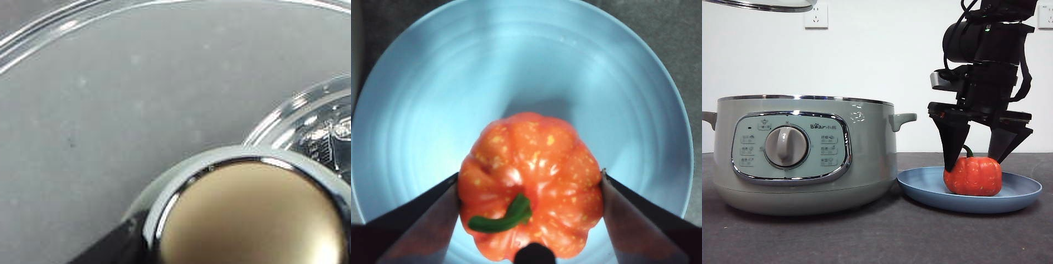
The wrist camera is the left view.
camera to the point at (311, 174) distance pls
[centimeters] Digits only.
11.3
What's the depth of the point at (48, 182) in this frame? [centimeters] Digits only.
20.7
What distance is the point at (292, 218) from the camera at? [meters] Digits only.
0.107
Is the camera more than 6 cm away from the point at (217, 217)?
yes
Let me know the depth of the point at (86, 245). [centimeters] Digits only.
19.8
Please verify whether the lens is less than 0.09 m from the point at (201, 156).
no
